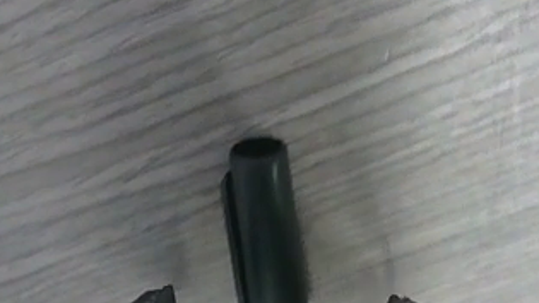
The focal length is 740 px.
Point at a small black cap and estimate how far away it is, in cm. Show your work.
Pixel: (269, 235)
Edge pixels: (228, 246), (302, 234)
Span in the image = √((302 − 228)² + (246 − 234)²) = 75 px
Real span ≈ 1.5 cm
Distance from the camera = focal length × real span ÷ span in the image = 740 × 1.5 ÷ 75 = 14.8 cm
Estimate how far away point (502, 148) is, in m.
0.14
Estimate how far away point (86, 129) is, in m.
0.14
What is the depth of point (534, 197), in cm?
14.6
